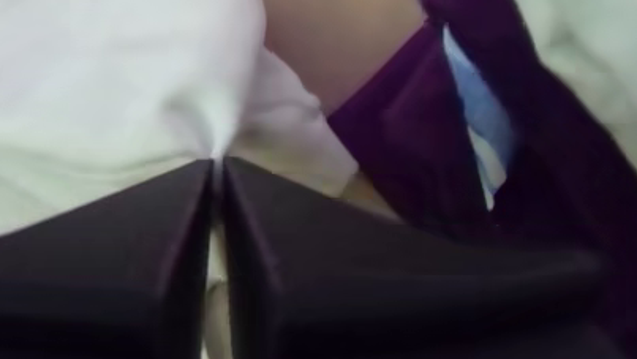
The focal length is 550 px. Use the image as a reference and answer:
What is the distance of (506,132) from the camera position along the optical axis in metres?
0.135

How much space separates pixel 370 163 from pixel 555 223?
7.3cm

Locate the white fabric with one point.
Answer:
(97, 32)

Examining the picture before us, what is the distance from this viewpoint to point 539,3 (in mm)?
89

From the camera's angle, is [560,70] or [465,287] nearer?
[465,287]

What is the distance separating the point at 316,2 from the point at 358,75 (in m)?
0.038

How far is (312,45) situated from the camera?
21.9 centimetres

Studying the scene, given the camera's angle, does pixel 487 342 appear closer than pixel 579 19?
Yes

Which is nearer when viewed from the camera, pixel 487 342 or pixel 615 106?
pixel 487 342

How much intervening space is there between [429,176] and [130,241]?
110 mm

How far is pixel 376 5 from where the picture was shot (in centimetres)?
21.8

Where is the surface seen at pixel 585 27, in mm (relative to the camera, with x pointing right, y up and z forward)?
(47, 23, 84)

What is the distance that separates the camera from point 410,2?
21.5 centimetres

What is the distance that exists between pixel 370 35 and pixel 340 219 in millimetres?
162

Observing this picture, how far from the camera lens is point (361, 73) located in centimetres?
21.4

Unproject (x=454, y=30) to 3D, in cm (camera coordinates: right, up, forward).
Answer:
(3.1, 3.1, 11.5)

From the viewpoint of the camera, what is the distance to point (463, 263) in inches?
2.09

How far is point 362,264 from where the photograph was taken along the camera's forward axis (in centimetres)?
5.2
